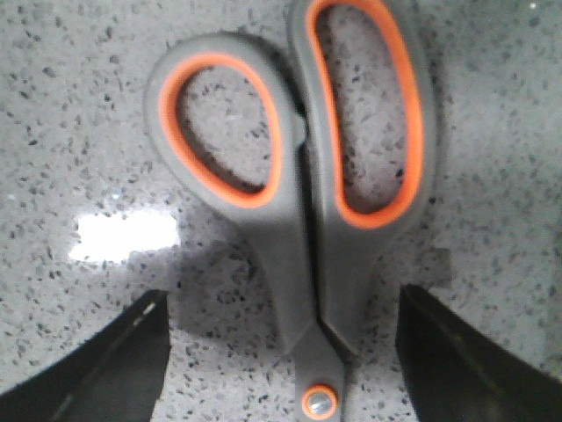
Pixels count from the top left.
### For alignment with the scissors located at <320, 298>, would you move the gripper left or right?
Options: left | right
right

